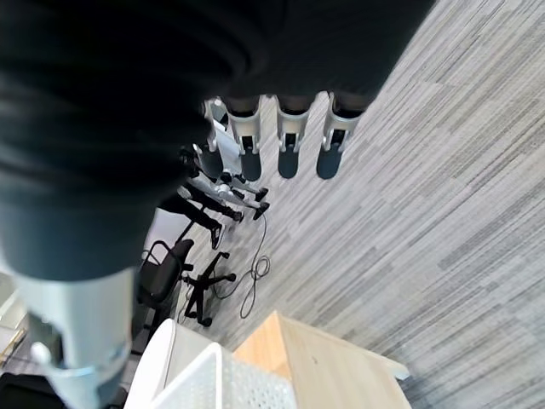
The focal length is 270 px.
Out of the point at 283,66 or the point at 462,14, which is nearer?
the point at 283,66

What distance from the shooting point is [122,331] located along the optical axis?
0.290 ft

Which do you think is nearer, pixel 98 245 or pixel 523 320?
pixel 98 245

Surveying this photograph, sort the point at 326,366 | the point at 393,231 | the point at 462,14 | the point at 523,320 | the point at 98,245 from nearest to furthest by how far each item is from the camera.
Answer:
the point at 98,245, the point at 326,366, the point at 523,320, the point at 393,231, the point at 462,14

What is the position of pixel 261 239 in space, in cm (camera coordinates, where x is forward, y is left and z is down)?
(173.7, -1.4, 14.4)

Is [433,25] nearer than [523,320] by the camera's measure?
No

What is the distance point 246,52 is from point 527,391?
86.2cm

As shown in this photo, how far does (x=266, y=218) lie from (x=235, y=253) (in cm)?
35.7

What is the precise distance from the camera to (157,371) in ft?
3.164

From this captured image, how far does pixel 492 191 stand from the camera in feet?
2.619

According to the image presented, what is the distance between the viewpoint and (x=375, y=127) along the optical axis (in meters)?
1.383

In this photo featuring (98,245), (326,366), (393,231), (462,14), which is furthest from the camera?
(462,14)

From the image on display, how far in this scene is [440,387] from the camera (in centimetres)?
68.7

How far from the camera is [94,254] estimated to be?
63 mm

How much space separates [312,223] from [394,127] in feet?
1.951

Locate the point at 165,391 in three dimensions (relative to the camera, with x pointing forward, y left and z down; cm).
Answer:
(39.8, 13.9, 25.7)

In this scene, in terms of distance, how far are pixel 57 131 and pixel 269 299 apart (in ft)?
4.669

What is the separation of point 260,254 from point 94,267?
1626 millimetres

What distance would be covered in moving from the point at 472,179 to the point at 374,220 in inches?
13.58

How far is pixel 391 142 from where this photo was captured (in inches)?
48.65

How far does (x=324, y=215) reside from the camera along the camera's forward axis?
1369 millimetres

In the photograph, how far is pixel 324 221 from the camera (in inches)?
52.62

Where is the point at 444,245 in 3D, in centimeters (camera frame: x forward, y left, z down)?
(83.6, -57.1, 8.7)
